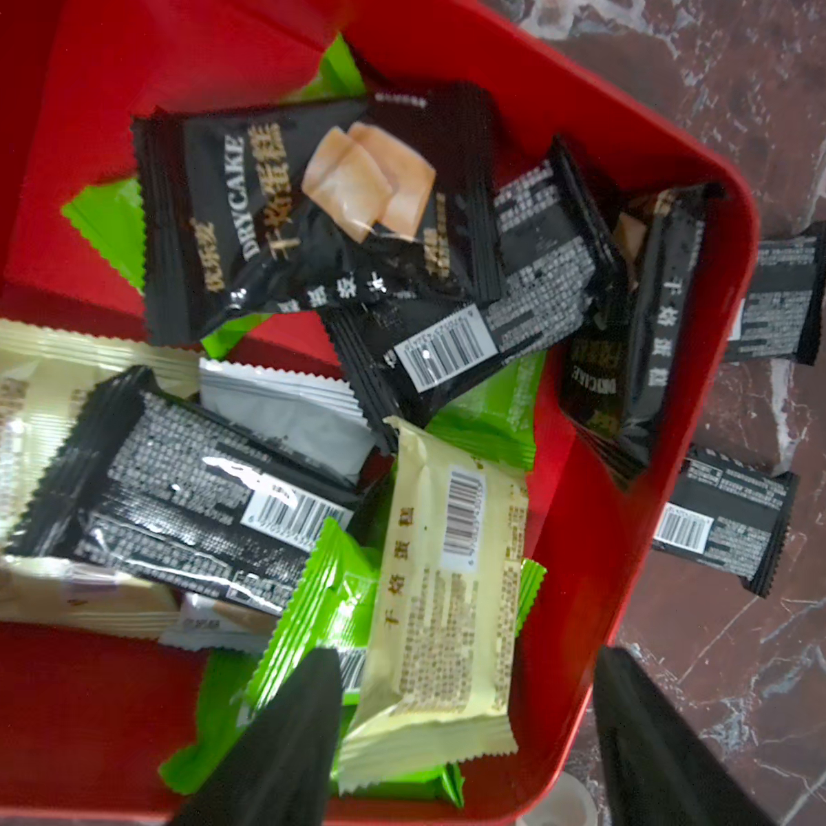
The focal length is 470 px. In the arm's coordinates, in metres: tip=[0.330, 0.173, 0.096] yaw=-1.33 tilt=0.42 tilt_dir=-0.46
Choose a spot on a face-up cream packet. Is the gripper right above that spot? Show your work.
Face-up cream packet: pixel (433, 707)
Spot straight below the gripper: (439, 597)
Error right in the picture: about -0.003 m
Error up in the picture: about -0.024 m
Picture right, in the arm's axes = (cos(yaw), sin(yaw)) = (cos(-1.33), sin(-1.33)) = (0.238, -0.971)
Picture up, in the arm's axes = (-sin(yaw), cos(yaw)) = (0.971, 0.238)
Move = error right * picture right + error up * picture up = -0.003 * (0.238, -0.971) + (-0.024) * (0.971, 0.238) = (-0.024, -0.003) m
Target = tip + move = (0.330, 0.173) + (-0.024, -0.003) = (0.306, 0.170) m
Distance to move = sqrt((-0.024)^2 + (-0.003)^2) = 0.024 m
Lined up (within 0.02 m)? 0.024 >= 0.02, so no
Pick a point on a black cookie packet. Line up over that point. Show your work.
Black cookie packet: pixel (722, 526)
Spot straight below the gripper: (439, 597)
Error right in the picture: about 0.131 m
Error up in the picture: about -0.009 m, ignoring height (the point only appears above the landing spot because of the viewpoint)
Picture right, in the arm's axes = (cos(yaw), sin(yaw)) = (cos(-1.33), sin(-1.33)) = (0.238, -0.971)
Picture up, in the arm's axes = (-sin(yaw), cos(yaw)) = (0.971, 0.238)
Move = error right * picture right + error up * picture up = 0.131 * (0.238, -0.971) + (-0.009) * (0.971, 0.238) = (0.022, -0.129) m
Target = tip + move = (0.330, 0.173) + (0.022, -0.129) = (0.352, 0.044) m
Distance to move = sqrt(0.022^2 + (-0.129)^2) = 0.131 m
Already lined up (within 0.02 m)? 0.131 >= 0.02, so no
